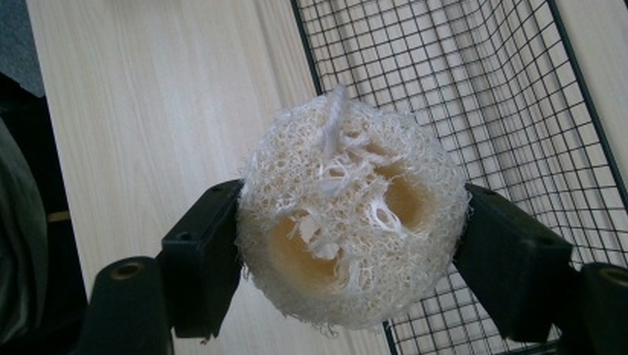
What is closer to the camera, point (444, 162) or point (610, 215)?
point (444, 162)

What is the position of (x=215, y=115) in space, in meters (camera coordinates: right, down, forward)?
(-0.085, -0.054, 0.288)

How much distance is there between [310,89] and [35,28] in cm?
27.2

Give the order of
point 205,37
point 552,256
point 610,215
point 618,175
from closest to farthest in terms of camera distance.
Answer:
point 552,256 → point 618,175 → point 610,215 → point 205,37

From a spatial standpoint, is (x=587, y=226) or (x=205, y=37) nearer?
(x=587, y=226)

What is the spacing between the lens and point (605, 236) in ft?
0.812

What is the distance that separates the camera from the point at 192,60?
0.295 metres

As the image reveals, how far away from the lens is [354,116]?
2.90 inches

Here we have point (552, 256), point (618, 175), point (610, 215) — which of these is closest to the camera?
point (552, 256)

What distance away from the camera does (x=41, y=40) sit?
0.312 m

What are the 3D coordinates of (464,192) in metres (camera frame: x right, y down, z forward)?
(0.036, 0.004, 0.079)

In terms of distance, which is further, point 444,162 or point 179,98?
point 179,98

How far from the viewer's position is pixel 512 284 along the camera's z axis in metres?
0.068

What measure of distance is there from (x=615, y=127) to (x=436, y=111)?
0.134 m

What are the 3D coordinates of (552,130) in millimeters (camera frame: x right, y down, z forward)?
(187, -37, 257)

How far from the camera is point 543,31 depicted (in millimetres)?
264

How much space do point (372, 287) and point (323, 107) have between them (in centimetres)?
4.1

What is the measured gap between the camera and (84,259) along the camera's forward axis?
0.289 m

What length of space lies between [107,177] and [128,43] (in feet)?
0.409

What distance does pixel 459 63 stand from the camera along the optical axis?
0.882 ft

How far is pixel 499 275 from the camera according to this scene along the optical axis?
72 mm

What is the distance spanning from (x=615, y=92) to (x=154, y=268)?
33.6cm
